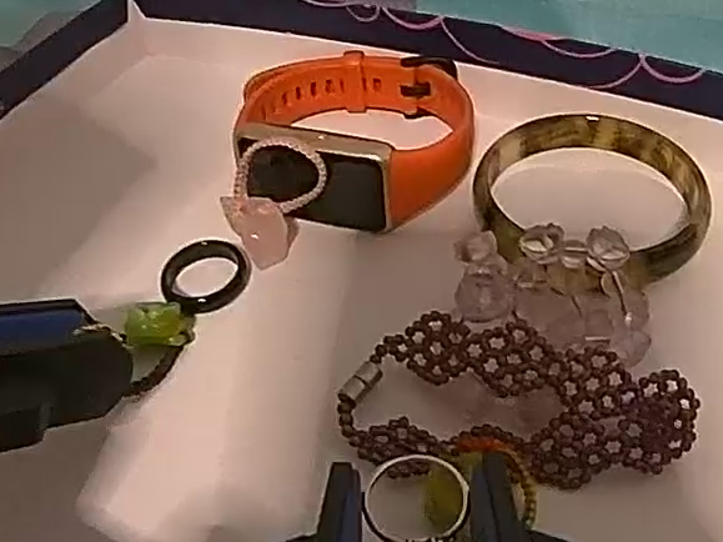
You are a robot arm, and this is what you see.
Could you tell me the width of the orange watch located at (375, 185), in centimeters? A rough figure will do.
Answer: Best guess: 6 cm.
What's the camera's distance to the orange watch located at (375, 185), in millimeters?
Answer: It's about 184 mm away.
